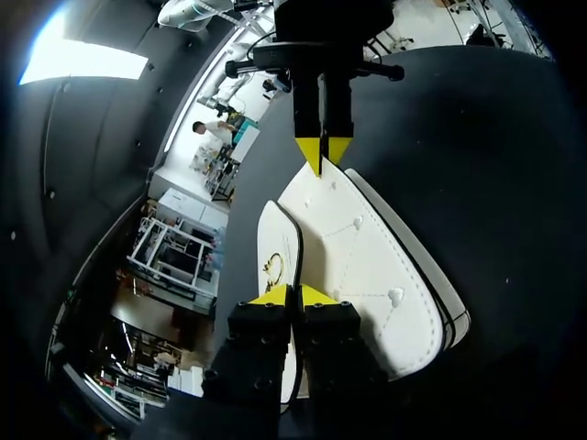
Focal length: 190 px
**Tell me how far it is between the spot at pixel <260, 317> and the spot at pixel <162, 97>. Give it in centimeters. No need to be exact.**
629 centimeters

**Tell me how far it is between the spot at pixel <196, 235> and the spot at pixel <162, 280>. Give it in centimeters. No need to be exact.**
181 centimeters

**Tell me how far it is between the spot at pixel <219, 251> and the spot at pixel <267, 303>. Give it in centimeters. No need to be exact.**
358 centimeters

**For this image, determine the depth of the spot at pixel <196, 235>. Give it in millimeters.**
4257 millimeters

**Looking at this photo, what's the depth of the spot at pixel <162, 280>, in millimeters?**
2562 millimeters

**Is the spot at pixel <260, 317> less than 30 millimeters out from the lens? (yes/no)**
No

